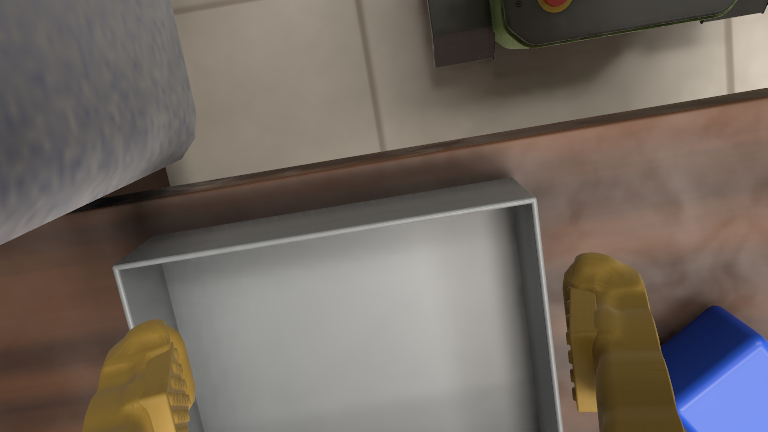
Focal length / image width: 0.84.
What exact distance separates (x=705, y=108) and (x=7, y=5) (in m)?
0.320

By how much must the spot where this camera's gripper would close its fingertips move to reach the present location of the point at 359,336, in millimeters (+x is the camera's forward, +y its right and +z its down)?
(197, -12, 38)

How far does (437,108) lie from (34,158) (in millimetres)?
942

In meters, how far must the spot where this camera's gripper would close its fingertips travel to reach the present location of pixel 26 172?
0.124

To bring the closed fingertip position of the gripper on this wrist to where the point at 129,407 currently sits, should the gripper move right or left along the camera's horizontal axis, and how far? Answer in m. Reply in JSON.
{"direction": "left", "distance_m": 0.049}

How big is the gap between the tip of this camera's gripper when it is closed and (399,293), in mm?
192

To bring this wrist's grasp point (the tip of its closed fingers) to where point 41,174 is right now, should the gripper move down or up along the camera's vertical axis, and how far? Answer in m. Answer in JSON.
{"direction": "up", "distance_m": 0.043}

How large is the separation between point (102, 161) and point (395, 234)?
0.154m

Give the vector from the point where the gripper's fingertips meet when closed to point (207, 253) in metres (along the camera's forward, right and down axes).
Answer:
(0.132, -0.080, -0.012)

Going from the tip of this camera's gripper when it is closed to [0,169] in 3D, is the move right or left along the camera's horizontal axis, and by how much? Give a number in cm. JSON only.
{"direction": "left", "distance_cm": 11.0}

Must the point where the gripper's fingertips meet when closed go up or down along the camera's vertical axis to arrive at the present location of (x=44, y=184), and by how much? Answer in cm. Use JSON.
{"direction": "up", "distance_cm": 4.0}

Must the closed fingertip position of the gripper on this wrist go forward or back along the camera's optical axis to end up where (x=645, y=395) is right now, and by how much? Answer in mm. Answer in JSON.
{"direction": "back", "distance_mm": 65}

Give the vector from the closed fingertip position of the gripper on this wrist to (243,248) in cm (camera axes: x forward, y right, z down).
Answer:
(13.1, -6.3, -1.5)

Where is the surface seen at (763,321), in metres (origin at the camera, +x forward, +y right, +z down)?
(0.370, 0.216, 0.060)

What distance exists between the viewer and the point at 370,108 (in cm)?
111.3

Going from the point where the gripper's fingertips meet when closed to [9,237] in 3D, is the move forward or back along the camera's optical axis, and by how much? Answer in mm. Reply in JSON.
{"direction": "forward", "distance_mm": 41}

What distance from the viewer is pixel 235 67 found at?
1.097 meters

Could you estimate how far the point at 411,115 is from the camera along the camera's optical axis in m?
1.116

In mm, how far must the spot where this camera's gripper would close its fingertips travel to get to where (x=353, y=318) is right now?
197

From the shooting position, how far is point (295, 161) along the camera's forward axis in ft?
3.718
